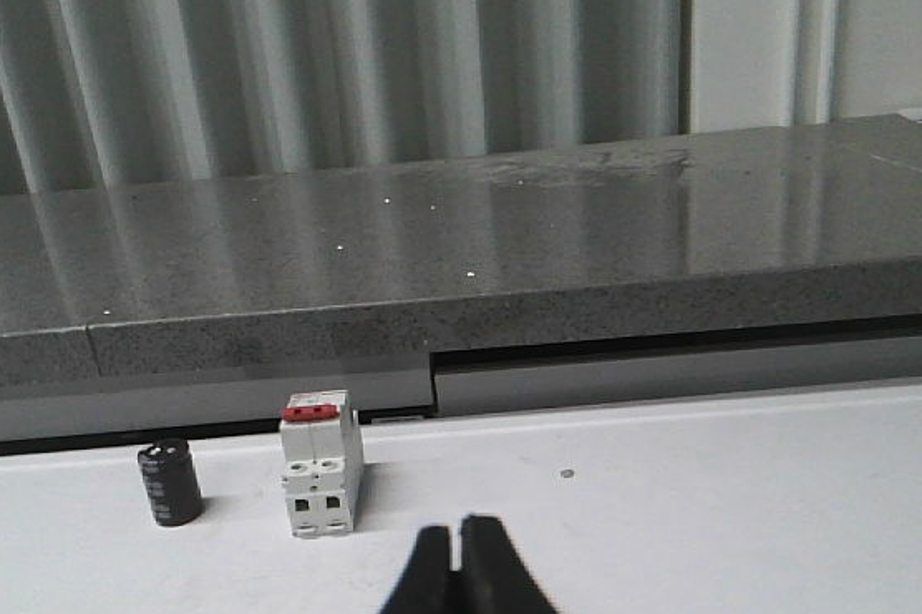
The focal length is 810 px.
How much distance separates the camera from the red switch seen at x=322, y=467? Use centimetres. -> roughly 46.2 cm
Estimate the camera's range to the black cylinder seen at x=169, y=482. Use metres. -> roughly 0.488 m
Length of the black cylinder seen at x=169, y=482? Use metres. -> roughly 0.052 m
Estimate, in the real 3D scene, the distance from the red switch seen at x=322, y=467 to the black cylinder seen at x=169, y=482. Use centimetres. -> roughly 9.9 cm
